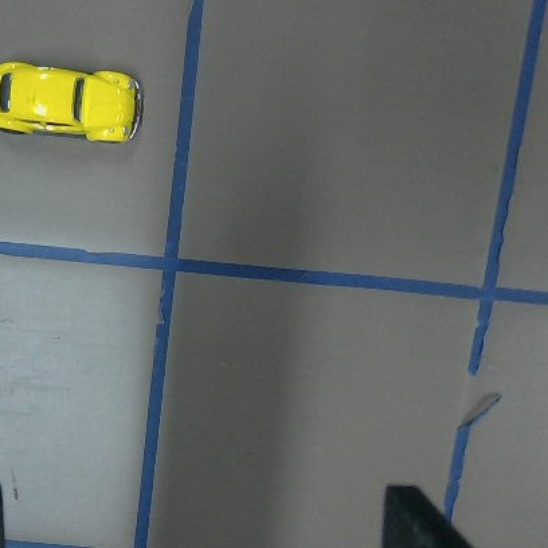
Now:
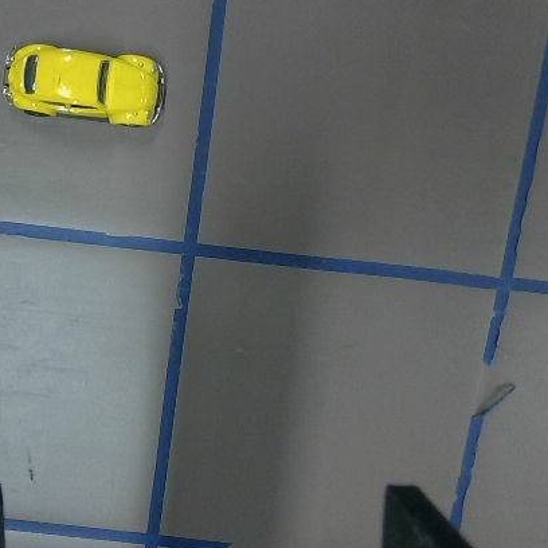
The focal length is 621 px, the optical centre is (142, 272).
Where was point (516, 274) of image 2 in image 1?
[499, 284]
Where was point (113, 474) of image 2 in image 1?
[98, 492]
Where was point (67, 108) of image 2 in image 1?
[43, 125]
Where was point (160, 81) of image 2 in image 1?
[137, 97]
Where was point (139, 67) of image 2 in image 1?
[114, 84]
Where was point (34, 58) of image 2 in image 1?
[8, 76]
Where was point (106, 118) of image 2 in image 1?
[83, 135]
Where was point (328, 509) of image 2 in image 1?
[316, 523]
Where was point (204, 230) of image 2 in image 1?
[185, 245]
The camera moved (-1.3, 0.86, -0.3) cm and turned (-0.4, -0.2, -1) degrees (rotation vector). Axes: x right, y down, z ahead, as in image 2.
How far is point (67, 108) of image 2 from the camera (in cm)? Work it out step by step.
Match in image 1: (43, 125)
Lens distortion: small
Corrected for the turn = (43, 125) rotated by (0.4, 0.2, 1) degrees = (48, 119)
Disparity in x = 48 - 67 = -19 px
Pixels from centre = 48 - 142 = -94 px
Depth = (focal length * move right - pixels from centre * move ahead) / disparity = (621 * (-1.3) - (-94) * (-0.3)) / (-19) = (-807.3 - 28.2) / (-19) = -835.5 / (-19) = 44.0 cm
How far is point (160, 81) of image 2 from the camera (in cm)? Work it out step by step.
Match in image 1: (137, 97)
Lens distortion: small
Corrected for the turn = (137, 97) rotated by (0.4, 0.2, 1) degrees = (142, 92)
Disparity in x = 142 - 160 = -18 px
Pixels from centre = 142 - 142 = 0 px
Depth = (focal length * move right - pixels from centre * move ahead) / disparity = (621 * (-1.3) - 0 * (-0.3)) / (-18) = (-807.3 - 0) / (-18) = -807.3 / (-18) = 44.8 cm
